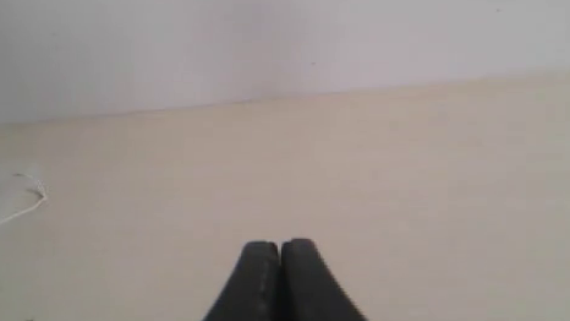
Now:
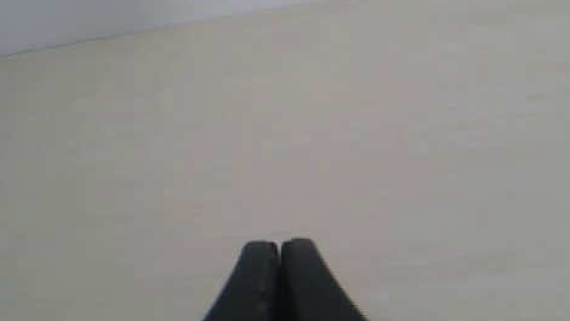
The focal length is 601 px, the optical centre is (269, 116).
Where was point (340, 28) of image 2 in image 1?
[479, 114]
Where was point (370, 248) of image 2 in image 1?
out of view
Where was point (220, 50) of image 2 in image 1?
[353, 126]
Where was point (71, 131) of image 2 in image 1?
[208, 192]
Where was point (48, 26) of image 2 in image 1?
[193, 89]
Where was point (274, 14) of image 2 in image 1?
[409, 93]
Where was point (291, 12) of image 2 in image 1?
[427, 93]
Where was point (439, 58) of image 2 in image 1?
out of view
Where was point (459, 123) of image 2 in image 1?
out of view
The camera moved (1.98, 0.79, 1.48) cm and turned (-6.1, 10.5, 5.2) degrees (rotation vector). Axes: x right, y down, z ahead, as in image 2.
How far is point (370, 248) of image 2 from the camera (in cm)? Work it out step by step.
Match in image 1: out of view, so can't triangulate
Estimated depth ≈ 36.5 cm
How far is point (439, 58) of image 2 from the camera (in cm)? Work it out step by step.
Match in image 1: out of view, so can't triangulate
Estimated depth ≈ 53.8 cm
